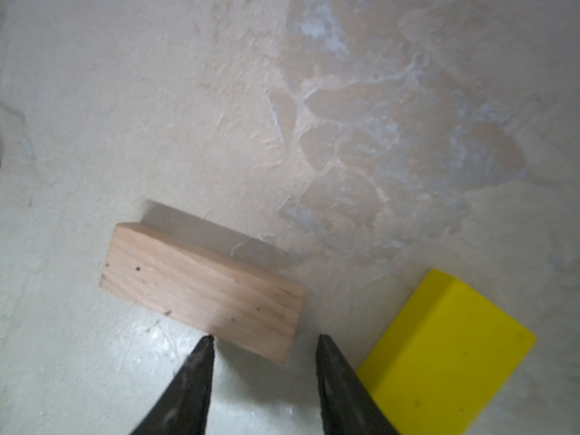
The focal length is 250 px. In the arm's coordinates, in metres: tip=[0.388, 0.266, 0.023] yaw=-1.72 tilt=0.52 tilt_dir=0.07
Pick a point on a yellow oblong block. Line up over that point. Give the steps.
Yellow oblong block: at (451, 348)
Where the gripper would land: (262, 354)
Offset right in the image ≈ 0.063 m
Offset up in the image ≈ 0.010 m
Image right, in the arm's axes = (cos(yaw), sin(yaw)) = (cos(-1.72), sin(-1.72)) = (-0.149, -0.989)
Image up, in the arm's axes = (-sin(yaw), cos(yaw)) = (0.989, -0.149)
Move = offset right × image right + offset up × image up = 0.063 × (-0.149, -0.989) + 0.010 × (0.989, -0.149) = (0.001, -0.064) m
New position = tip + move = (0.388, 0.266) + (0.001, -0.064) = (0.389, 0.202) m
Length of the move = √(0.001² + (-0.064)²) = 0.064 m
Already lined up (within 0.02 m)? 0.064 ≥ 0.02, so no
